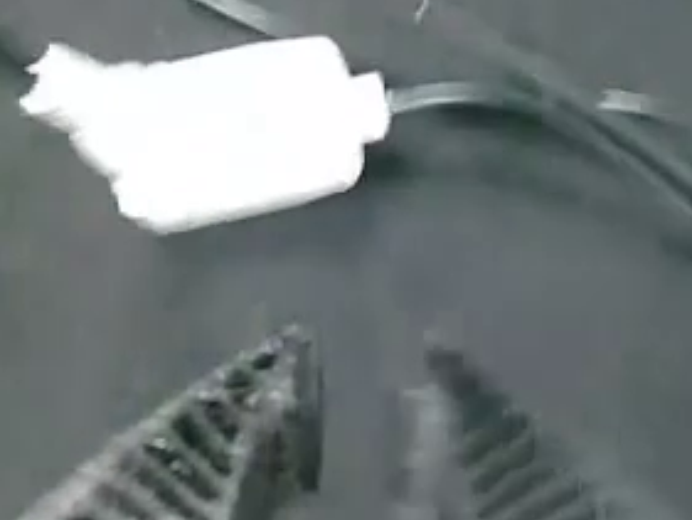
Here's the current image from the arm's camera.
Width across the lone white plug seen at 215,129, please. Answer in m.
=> 0.037 m
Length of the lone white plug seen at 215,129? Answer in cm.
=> 7.1 cm
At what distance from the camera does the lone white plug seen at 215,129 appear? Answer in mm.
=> 234 mm
